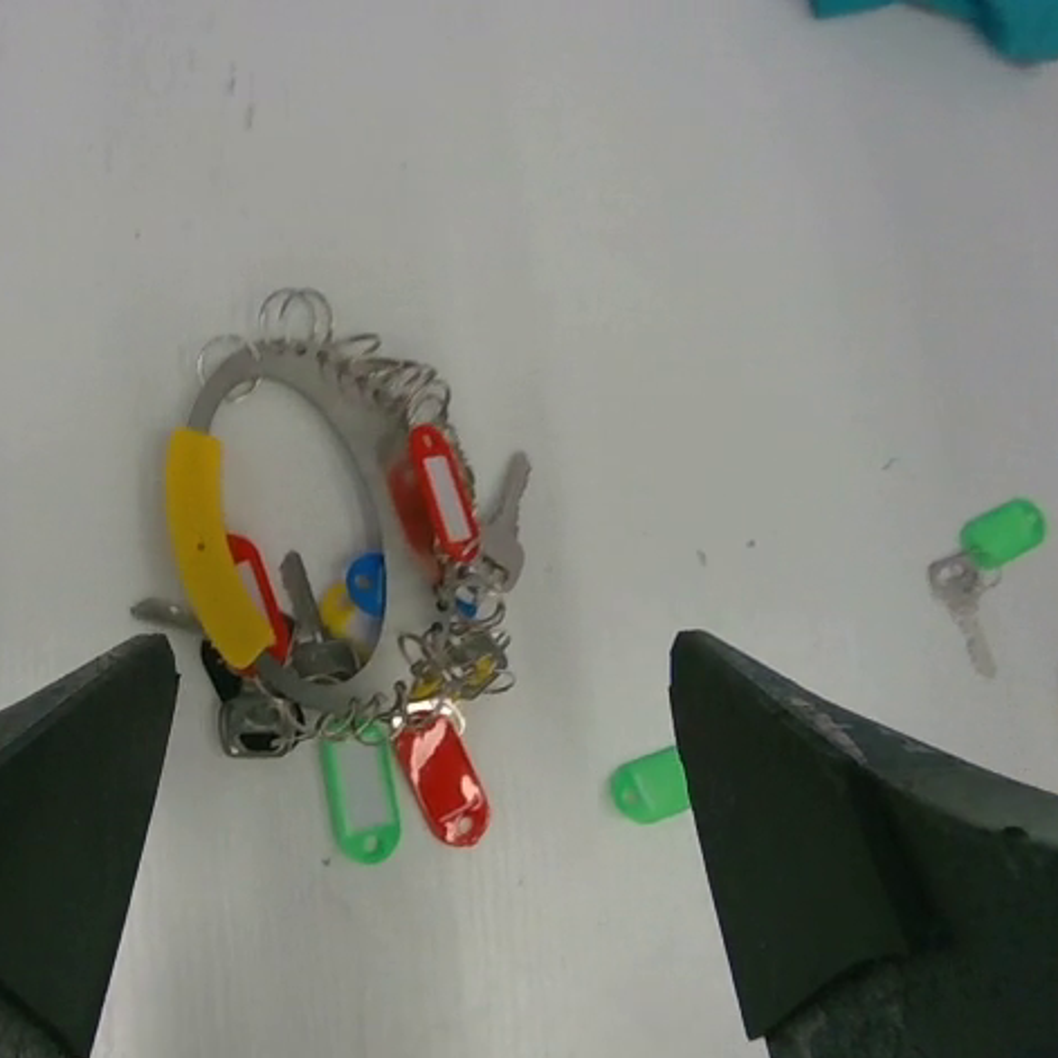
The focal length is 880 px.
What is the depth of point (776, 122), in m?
0.39
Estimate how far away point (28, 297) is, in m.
0.29
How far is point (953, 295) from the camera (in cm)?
39.9
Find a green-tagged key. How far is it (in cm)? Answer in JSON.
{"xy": [650, 785], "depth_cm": 31.6}
